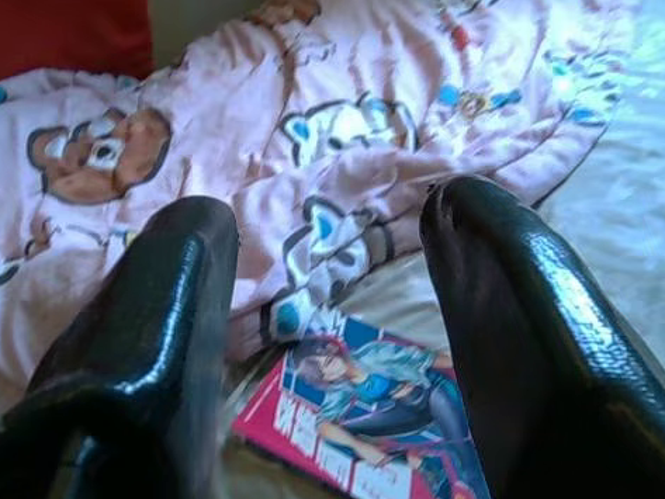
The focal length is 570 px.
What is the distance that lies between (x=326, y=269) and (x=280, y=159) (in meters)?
0.220

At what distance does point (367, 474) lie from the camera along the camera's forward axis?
424 millimetres

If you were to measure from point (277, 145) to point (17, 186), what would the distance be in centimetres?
32.3

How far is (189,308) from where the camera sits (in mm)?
65

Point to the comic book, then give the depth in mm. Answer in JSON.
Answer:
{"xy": [377, 425], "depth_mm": 453}

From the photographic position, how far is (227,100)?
83.2 centimetres

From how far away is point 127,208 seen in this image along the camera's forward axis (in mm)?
675

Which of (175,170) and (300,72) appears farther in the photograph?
(300,72)

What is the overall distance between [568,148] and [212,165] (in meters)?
0.451

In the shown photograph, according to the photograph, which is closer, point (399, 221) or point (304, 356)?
point (304, 356)

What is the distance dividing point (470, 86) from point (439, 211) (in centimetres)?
78.2

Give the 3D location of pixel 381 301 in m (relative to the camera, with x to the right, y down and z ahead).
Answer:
(0.048, 0.052, 0.560)

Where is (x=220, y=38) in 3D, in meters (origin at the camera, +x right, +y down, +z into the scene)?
(-0.202, -0.376, 1.011)

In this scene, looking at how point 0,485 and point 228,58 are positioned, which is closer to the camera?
point 0,485

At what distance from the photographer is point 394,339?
51.4 cm

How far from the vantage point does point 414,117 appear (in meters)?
0.762

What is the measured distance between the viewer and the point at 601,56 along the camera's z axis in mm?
875

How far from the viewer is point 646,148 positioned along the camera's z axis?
0.723 meters
